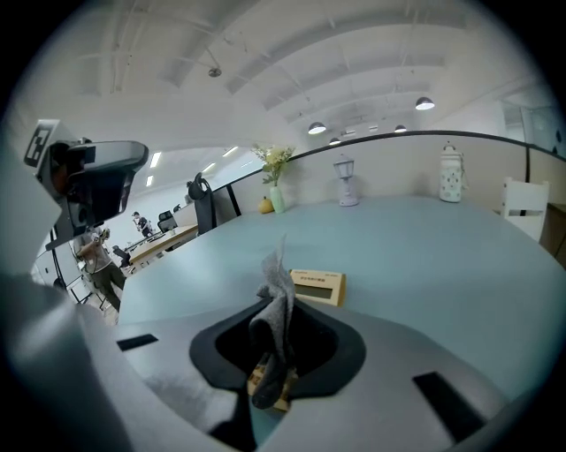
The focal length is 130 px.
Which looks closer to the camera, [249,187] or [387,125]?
[249,187]

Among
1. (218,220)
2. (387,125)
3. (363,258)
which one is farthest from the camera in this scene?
(387,125)

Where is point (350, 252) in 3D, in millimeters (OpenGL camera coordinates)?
(115, -39, -214)

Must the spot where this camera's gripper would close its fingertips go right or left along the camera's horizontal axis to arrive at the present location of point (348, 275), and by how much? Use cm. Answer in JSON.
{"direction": "right", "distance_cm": 9.5}

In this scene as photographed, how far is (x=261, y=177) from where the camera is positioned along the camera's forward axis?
2.451 feet

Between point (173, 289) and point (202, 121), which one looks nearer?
point (173, 289)

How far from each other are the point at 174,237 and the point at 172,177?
4796mm

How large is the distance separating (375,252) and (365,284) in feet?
0.245

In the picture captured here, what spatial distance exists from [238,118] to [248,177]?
10.359 ft

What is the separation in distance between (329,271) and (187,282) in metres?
0.292

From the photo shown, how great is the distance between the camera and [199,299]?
190 mm

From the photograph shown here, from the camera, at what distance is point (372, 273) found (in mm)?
157

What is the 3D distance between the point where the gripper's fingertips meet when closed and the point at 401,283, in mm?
151

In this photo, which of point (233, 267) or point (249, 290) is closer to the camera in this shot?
point (249, 290)

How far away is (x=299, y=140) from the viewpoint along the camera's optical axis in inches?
189.43

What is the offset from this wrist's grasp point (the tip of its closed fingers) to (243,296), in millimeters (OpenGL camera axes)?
(-52, -45, -75)

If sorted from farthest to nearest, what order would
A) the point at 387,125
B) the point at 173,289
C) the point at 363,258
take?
1. the point at 387,125
2. the point at 173,289
3. the point at 363,258

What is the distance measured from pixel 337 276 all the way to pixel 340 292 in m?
0.022

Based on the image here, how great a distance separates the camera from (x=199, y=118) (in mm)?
1930

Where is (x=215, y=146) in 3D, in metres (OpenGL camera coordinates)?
(-1.483, 1.820, -2.442)

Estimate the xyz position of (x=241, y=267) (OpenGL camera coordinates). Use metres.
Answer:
(-0.085, -0.075, -0.262)

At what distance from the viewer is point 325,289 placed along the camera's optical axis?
141 mm

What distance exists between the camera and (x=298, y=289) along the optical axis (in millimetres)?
154

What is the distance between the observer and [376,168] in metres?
0.450

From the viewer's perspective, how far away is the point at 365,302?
0.403 ft

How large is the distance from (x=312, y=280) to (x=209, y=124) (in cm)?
339.7

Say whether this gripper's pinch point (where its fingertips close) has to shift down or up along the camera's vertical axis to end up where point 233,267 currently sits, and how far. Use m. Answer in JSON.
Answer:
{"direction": "down", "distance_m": 0.025}
